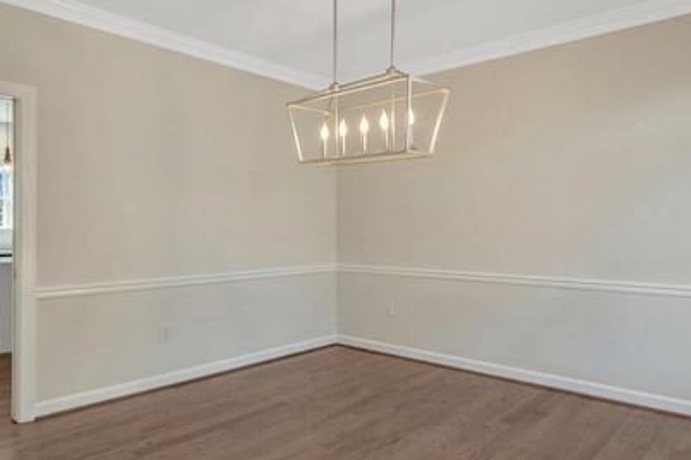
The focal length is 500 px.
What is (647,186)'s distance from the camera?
3.48 meters

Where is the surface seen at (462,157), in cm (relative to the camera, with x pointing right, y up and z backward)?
(105, 64, -448)

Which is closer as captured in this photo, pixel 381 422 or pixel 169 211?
pixel 381 422

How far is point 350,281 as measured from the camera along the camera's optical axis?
541 cm

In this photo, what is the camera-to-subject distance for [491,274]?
14.0ft

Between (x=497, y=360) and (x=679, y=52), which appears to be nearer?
(x=679, y=52)

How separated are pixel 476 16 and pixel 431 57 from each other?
94 cm

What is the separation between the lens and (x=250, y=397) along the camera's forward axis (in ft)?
12.5

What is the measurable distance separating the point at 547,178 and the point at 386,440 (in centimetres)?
236

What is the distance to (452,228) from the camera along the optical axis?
4.55 m

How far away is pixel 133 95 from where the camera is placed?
12.7 feet

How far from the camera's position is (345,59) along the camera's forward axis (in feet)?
15.5

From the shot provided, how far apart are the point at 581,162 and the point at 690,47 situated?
987mm

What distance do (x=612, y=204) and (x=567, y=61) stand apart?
45.7 inches

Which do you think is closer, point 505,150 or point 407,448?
point 407,448

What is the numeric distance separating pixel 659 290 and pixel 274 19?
3.36m

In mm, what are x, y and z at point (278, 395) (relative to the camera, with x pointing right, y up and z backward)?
(-513, -1278, -3852)

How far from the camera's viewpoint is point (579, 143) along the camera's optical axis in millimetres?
3791

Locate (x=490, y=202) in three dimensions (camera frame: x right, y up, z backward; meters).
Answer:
(1.25, 0.23, -4.30)

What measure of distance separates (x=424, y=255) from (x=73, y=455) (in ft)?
10.4

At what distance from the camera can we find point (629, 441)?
9.67 feet

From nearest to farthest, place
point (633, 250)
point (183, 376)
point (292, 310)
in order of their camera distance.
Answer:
point (633, 250) → point (183, 376) → point (292, 310)

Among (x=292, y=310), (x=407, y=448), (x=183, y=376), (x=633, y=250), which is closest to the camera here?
(x=407, y=448)
